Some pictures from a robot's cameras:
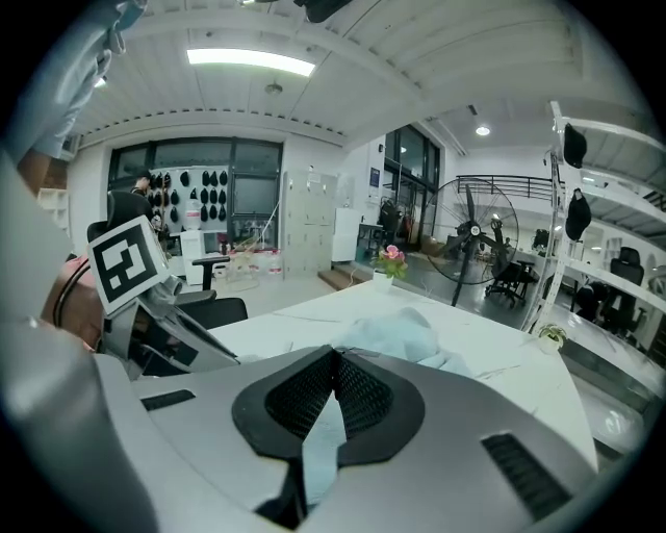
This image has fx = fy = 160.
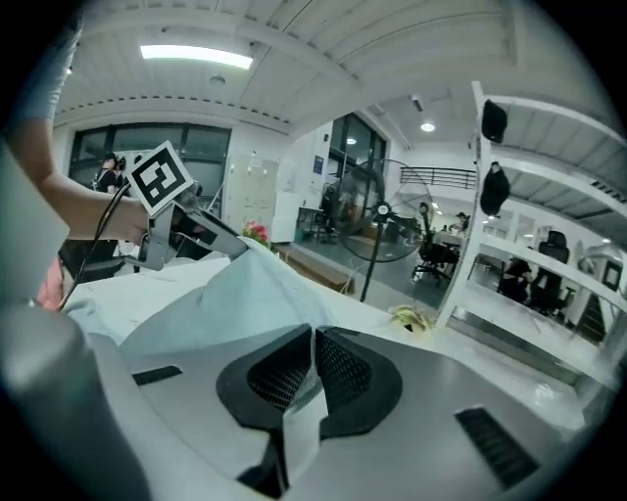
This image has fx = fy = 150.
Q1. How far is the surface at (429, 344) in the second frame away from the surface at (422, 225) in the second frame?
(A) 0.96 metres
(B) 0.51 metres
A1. A

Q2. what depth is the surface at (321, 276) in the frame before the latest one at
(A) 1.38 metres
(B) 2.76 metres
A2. B

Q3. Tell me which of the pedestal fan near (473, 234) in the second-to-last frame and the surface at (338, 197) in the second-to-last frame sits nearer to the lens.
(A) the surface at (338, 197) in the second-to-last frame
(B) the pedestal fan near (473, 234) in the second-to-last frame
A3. B

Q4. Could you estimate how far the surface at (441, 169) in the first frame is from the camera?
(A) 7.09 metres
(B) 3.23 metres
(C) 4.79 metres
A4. C

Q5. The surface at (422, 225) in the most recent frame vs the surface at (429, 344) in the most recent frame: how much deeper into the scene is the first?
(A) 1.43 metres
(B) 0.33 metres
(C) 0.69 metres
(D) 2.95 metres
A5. C

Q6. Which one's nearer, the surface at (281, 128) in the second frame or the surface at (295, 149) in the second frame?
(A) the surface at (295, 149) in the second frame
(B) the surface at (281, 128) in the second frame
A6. B

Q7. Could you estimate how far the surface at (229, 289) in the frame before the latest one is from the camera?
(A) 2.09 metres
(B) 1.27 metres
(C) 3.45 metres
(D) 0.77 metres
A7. A

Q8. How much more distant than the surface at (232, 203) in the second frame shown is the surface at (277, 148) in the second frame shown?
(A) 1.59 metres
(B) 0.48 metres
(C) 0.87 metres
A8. B

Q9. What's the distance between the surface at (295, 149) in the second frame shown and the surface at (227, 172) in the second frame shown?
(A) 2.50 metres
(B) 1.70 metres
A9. B

